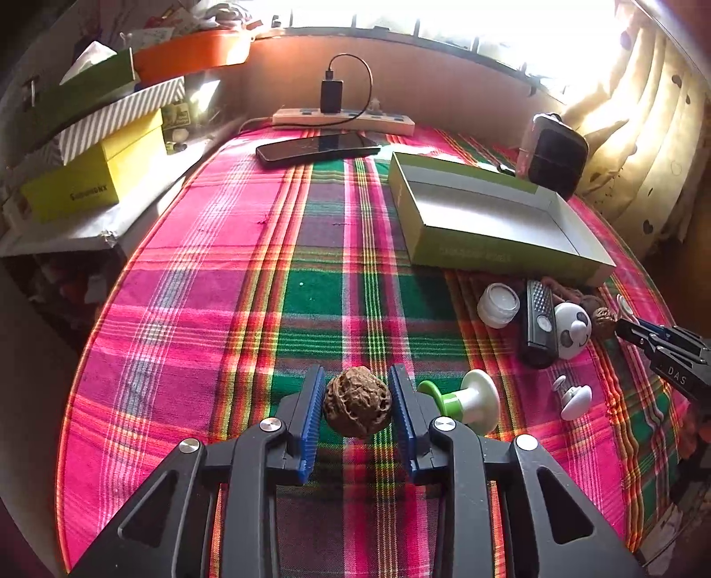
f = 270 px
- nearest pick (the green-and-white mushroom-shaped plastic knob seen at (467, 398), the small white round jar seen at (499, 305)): the green-and-white mushroom-shaped plastic knob
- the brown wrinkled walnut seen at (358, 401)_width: 2.8 cm
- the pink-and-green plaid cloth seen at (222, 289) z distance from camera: 16.9 cm
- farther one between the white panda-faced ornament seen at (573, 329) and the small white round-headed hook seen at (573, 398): the white panda-faced ornament
